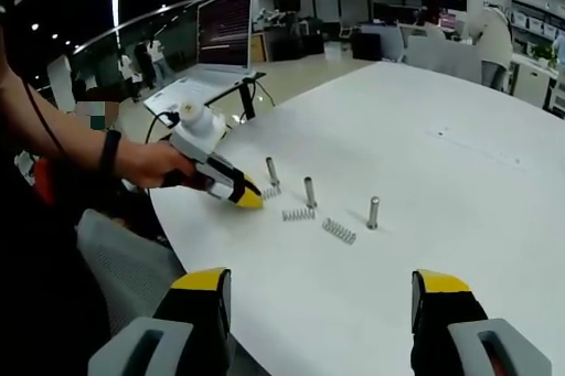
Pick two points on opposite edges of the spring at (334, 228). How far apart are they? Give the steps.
True size ≈ 5.6 cm
Opposite edges: (323, 222), (355, 240)
Size in the image = sqrt((355 - 323)^2 + (240 - 222)^2) = 37 px
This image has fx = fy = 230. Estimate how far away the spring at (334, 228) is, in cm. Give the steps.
Distance from the camera = focal length * true size / size in the image = 230 * 5.6 / 37 = 34.8 cm
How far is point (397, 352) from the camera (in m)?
0.191
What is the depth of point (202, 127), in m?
0.276
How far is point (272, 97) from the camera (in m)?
2.982
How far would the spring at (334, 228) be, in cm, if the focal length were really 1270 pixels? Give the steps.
Distance from the camera = focal length * true size / size in the image = 1270 * 5.6 / 37 = 192.2 cm
